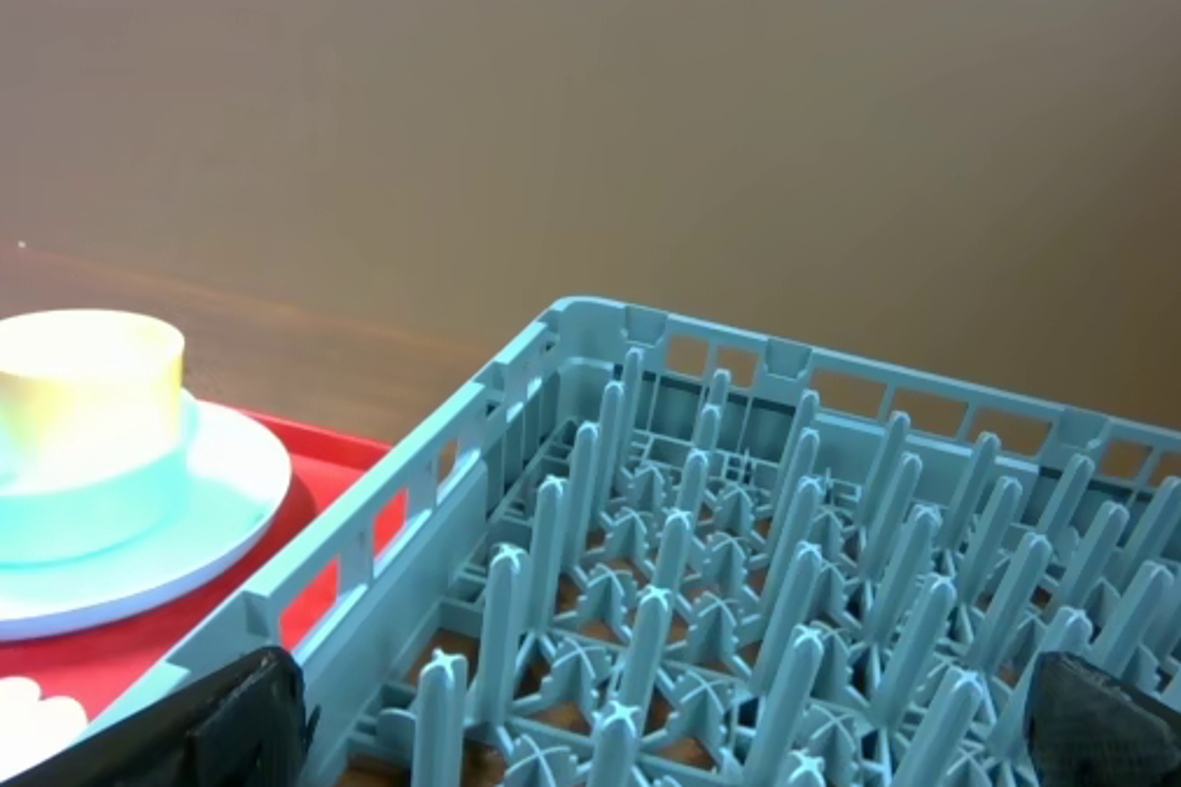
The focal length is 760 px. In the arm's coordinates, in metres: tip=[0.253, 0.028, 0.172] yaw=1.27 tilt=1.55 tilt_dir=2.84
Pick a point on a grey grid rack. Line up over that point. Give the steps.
Grey grid rack: pixel (743, 577)
Where the gripper would land: below the picture
Gap right in the picture ≈ 0.069 m
Gap up in the picture ≈ 0.238 m
Picture right, in the arm's axes = (cos(yaw), sin(yaw)) = (cos(1.27), sin(1.27)) = (0.296, 0.955)
Picture up, in the arm's axes = (-sin(yaw), cos(yaw)) = (-0.955, 0.296)
Move = gap right · picture right + gap up · picture up = 0.069 · (0.296, 0.955) + 0.238 · (-0.955, 0.296) = (-0.207, 0.136) m
New position = tip + move = (0.253, 0.028) + (-0.207, 0.136) = (0.046, 0.164) m
Distance to move = √((-0.207)² + 0.136²) = 0.248 m
Lined up before the move (within 0.02 m)? 0.248 ≥ 0.02, so no
